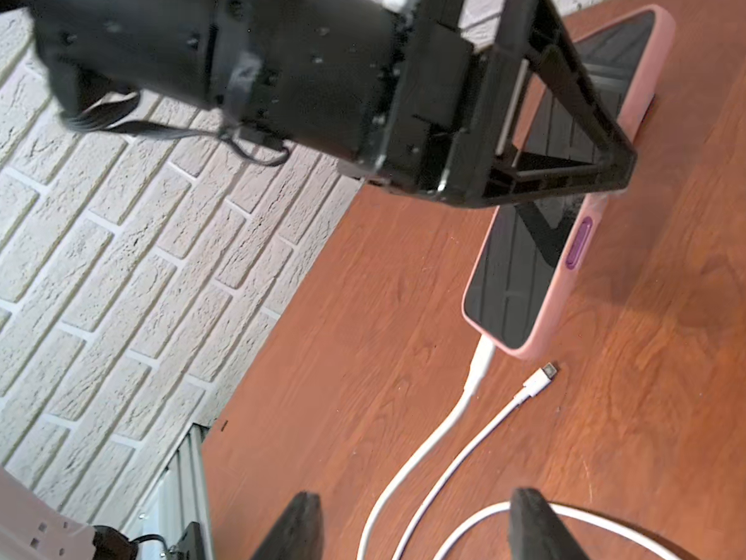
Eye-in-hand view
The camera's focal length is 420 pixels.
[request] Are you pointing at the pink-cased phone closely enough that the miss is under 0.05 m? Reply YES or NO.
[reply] NO
